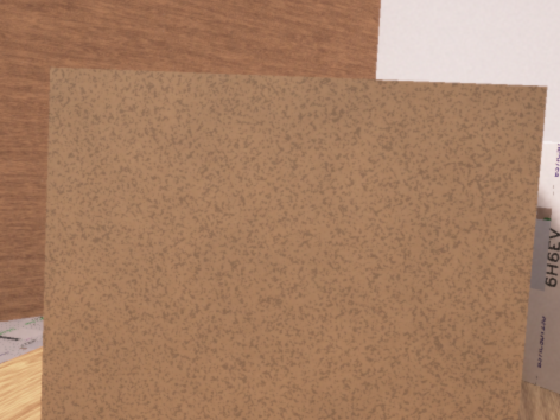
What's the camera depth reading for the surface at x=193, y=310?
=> about 39.0 centimetres
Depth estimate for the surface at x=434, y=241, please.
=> about 36.5 centimetres
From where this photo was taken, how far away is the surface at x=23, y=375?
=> about 54.7 centimetres
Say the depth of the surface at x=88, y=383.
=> about 40.5 centimetres
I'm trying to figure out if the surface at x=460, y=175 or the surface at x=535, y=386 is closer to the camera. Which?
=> the surface at x=460, y=175
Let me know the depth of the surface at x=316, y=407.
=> about 38.2 centimetres
